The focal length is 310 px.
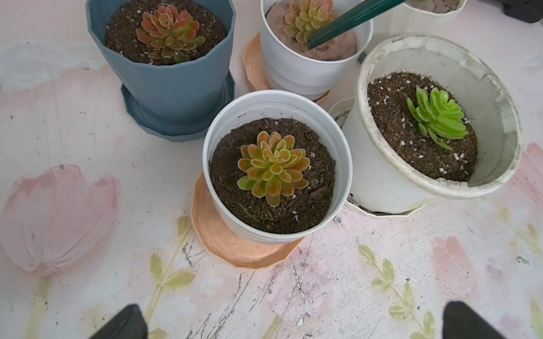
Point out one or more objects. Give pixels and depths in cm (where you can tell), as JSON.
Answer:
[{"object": "pale brown soil", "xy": [336, 47]}, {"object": "peach-and-yellow succulent", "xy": [304, 15], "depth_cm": 32.6}, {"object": "white pot", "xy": [304, 68], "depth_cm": 31.9}]

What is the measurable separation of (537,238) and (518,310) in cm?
10.2

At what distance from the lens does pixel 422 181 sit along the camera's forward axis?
247mm

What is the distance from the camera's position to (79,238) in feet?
1.116

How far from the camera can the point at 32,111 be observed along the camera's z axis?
15.04 inches

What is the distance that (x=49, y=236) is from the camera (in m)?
0.338

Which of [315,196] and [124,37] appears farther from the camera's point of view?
[124,37]

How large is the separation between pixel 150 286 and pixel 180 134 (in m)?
0.160

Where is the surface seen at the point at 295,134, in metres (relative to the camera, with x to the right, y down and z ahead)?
(0.025, -0.034, 0.308)

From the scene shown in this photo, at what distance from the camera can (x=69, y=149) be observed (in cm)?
37.1

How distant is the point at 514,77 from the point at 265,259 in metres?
0.519

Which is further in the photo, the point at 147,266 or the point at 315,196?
the point at 147,266

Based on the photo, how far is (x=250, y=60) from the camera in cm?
42.8

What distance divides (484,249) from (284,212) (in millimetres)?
290

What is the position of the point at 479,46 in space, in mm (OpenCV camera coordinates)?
(377, -209, 518)

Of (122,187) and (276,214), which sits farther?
(122,187)

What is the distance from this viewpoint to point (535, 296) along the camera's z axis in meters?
0.371

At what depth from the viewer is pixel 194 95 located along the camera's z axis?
326 millimetres
